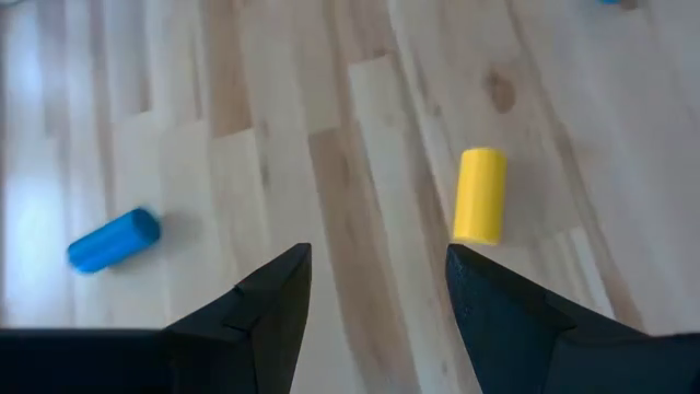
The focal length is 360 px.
Operator: Because of the blue cylinder at (129, 233), which side of the frame is the risky lane, left or right?
Robot: left
Operator: Is the claim 'the blue cylinder at (129, 233) is not on the left side of the photo' correct?
Robot: no
Operator: Would a gripper starting at the left edge of the image have more or less risk of hitting the yellow cylinder at (482, 167) than one at the right edge?
Robot: less
